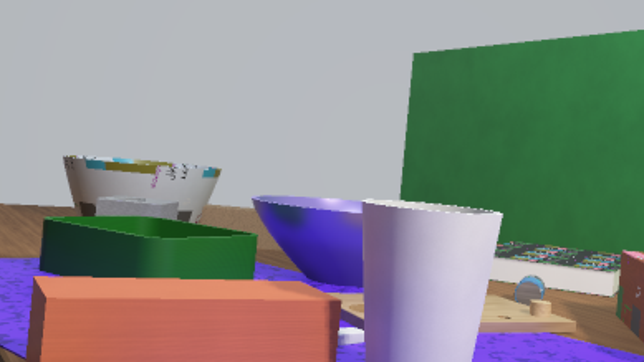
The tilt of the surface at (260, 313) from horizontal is 90°.
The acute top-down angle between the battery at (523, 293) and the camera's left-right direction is 72°.
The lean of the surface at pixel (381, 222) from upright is 7°.
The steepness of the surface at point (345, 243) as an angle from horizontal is 51°.
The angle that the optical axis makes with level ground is 2°.
